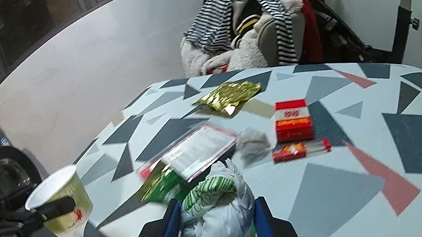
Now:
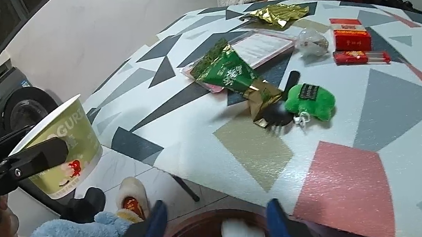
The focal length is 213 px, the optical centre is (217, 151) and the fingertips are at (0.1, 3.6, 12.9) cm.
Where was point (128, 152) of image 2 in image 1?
out of view
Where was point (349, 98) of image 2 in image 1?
[278, 205]
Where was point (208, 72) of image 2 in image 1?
[150, 194]
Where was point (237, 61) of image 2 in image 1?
[175, 181]
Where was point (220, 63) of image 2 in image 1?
[159, 185]
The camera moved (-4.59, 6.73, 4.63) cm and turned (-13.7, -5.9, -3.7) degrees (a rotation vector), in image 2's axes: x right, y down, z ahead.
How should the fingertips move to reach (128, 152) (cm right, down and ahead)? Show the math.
Same point in image 1: out of view, so can't triangulate
Estimated depth ≈ 26.9 cm
Right of the camera ≈ -12.0 cm
Down from the camera ≈ 0.0 cm
From the fingertips = (right, down, depth) − fingertips = (-12.0, 0.0, 26.9) − (0.1, 3.6, 12.9) = (-12.1, -3.6, 14.0) cm
Between the fingers? no
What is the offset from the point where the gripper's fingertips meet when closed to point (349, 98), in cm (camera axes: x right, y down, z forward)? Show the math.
Same point in image 1: (278, 205)
Lens distortion: too large to triangulate
Estimated depth ≈ 18.6 cm
Right of the camera ≈ 13.7 cm
Down from the camera ≈ -5.6 cm
From the fingertips = (right, down, depth) − fingertips = (13.7, -5.6, 18.6) − (0.1, 3.6, 12.9) = (13.6, -9.2, 5.7) cm
Between the fingers? no
